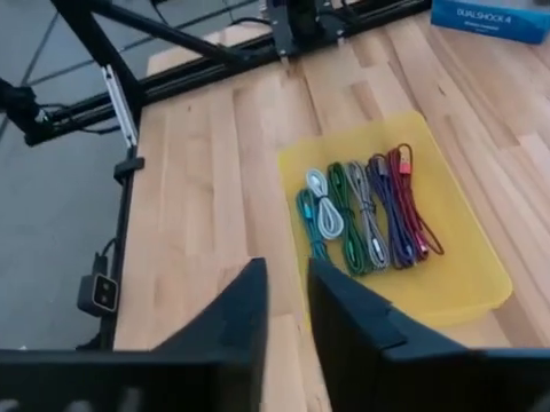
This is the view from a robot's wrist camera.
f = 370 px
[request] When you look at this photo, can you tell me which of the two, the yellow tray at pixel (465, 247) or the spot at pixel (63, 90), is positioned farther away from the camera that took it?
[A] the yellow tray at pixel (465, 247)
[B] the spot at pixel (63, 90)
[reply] B
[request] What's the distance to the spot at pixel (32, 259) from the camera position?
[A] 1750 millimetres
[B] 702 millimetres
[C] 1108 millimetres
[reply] A
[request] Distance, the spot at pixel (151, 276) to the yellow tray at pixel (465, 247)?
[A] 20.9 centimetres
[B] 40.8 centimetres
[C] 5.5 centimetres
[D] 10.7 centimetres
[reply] B
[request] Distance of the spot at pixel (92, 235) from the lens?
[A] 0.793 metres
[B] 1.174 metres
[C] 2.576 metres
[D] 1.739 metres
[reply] D
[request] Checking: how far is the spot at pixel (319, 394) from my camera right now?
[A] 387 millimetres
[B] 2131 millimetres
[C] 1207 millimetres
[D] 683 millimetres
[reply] A
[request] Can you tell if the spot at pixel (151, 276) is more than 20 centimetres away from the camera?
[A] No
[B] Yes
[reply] B
